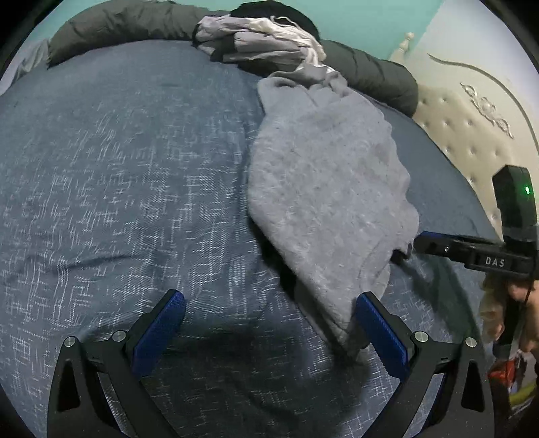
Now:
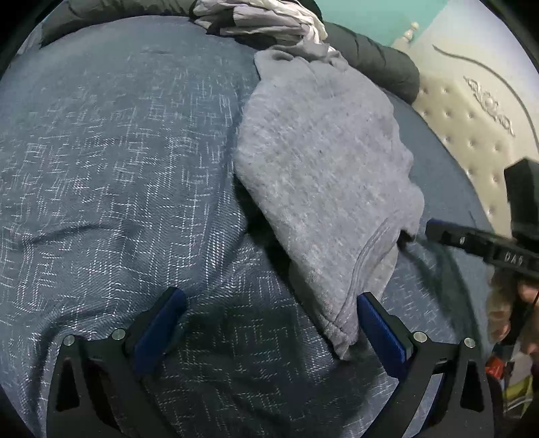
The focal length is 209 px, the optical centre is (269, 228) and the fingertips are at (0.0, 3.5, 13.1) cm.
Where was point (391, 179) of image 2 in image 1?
[383, 206]
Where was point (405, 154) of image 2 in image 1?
[400, 178]
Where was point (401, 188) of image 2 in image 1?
[394, 212]
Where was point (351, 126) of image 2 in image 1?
[347, 159]
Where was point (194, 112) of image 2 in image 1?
[207, 150]
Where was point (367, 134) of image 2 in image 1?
[363, 164]
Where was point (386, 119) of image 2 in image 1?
[382, 145]
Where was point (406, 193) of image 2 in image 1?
[399, 216]
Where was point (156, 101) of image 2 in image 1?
[172, 140]
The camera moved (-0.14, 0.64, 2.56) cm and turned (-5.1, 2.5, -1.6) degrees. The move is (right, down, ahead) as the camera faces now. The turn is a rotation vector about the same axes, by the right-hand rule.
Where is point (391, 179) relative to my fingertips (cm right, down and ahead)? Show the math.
Same point in image 1: (383, 206)
Lens distortion: too large to triangulate
Depth ≈ 15.8 cm
Right of the camera ≈ 10.8 cm
Down from the camera ≈ -4.3 cm
Offset = (right, down, depth) − fingertips = (10.8, -4.3, 15.8) − (0.0, 3.5, 13.1) = (10.8, -7.8, 2.7) cm
Would closing now pinch that exact spot? no
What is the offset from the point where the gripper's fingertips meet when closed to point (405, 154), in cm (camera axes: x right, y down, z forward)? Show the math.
Same point in image 1: (400, 178)
Lens distortion: too large to triangulate
Depth ≈ 20.8 cm
Right of the camera ≈ 17.0 cm
Down from the camera ≈ -9.3 cm
Offset = (right, down, depth) − fingertips = (17.0, -9.3, 20.8) − (0.0, 3.5, 13.1) = (17.0, -12.8, 7.7) cm
Would closing now pinch that exact spot? no
